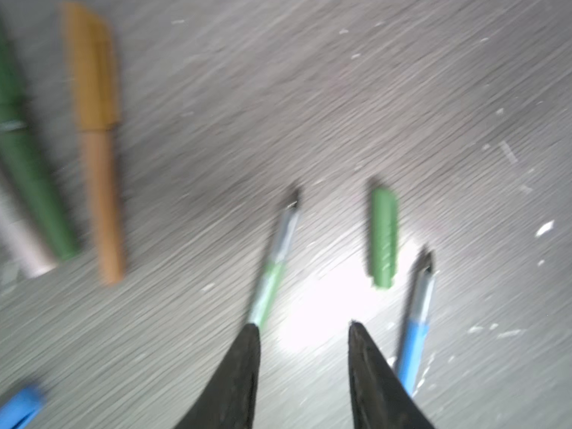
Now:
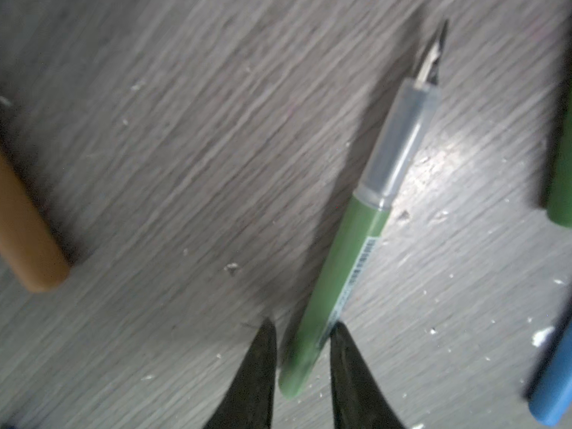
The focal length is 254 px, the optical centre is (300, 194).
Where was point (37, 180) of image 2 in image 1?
[125, 228]
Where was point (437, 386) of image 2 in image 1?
[324, 397]
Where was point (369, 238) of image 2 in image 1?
[276, 279]
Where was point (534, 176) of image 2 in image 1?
[364, 260]
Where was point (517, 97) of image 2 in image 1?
[350, 223]
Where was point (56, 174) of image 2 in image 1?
[135, 227]
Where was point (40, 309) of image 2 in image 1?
[95, 298]
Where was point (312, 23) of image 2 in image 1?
[261, 183]
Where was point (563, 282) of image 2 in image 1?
[392, 327]
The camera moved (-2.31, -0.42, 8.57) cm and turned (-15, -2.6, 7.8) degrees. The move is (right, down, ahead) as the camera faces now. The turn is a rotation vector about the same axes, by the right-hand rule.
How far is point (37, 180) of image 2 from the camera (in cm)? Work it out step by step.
In image 1: (125, 228)
Lens distortion: small
With the camera's turn undone = (125, 228) rotated by (15, 2.6, -7.8) degrees = (145, 183)
Disparity in x = 145 - 37 = 108 px
Pixels from centre = 145 - 300 = -155 px
Depth = (focal length · move right - pixels from centre · move ahead) / disparity = (254 · (-2.31) - (-155) · 8.57) / 108 = (-586.74 - (-1328.35)) / 108 = 741.61 / 108 = 6.9 cm
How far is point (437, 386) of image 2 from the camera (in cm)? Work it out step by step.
In image 1: (324, 397)
Lens distortion: small, but non-square pixels can throw off triangulation
Depth by eye ≈ 11.5 cm
